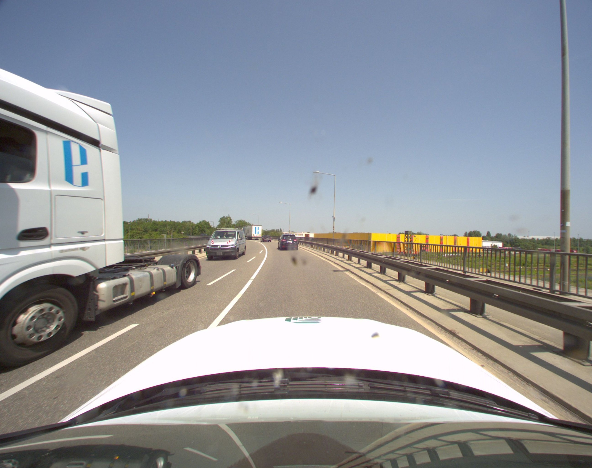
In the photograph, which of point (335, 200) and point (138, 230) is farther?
point (335, 200)

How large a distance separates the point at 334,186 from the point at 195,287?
2217cm

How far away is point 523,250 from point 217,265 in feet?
37.5

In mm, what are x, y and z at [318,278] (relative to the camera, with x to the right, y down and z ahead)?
(619, 1499, 7340)

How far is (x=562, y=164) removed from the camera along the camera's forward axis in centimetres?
519

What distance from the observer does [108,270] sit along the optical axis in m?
4.10

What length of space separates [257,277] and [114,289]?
4.13 metres

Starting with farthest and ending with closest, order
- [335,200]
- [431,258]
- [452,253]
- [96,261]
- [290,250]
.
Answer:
1. [335,200]
2. [290,250]
3. [431,258]
4. [452,253]
5. [96,261]

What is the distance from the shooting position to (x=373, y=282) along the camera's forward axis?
21.2 feet

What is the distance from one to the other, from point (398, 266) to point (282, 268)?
5109 mm

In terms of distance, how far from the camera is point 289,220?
51294 mm

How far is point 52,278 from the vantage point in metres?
2.88

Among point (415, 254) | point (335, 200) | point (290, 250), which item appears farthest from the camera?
point (335, 200)

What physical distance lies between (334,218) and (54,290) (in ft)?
80.2

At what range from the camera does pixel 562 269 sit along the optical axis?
195 inches

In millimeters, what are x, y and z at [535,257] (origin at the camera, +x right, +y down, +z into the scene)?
(5843, 606, 5493)

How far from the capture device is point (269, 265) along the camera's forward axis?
10.8 m

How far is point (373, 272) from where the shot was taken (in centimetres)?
782

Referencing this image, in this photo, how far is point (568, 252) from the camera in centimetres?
474

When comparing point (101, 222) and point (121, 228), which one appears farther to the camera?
point (121, 228)

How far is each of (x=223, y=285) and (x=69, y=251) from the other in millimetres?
3803

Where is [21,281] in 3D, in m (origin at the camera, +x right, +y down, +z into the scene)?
(-3.23, 0.56, 2.57)

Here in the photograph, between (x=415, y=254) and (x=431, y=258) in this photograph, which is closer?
(x=431, y=258)
